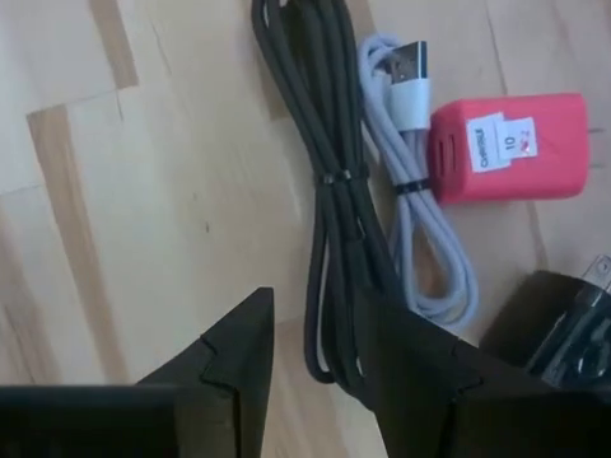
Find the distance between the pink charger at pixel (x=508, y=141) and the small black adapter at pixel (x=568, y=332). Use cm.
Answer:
6.3cm
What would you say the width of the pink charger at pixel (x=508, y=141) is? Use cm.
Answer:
3.1cm
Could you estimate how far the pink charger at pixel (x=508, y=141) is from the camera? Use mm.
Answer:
124mm
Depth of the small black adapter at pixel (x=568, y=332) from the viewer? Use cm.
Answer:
12.9cm
